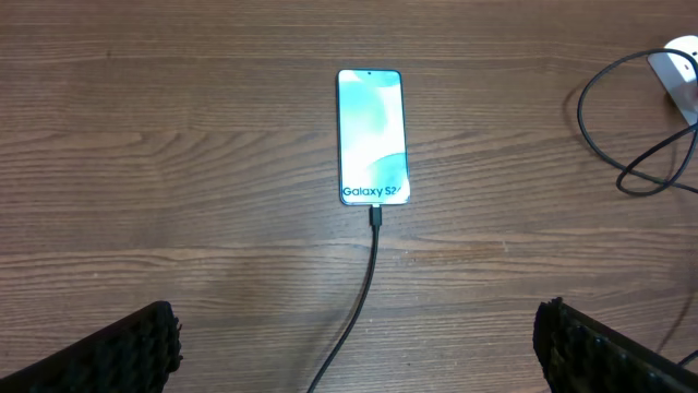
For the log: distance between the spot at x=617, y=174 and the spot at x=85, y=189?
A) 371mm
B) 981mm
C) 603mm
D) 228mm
C
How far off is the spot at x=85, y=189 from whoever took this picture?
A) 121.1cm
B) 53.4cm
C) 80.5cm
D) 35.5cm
D
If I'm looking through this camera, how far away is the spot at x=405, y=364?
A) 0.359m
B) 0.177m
A
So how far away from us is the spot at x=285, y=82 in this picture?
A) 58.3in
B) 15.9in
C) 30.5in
B
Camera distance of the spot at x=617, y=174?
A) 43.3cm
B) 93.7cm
A
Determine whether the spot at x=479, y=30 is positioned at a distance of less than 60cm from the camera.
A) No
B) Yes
B
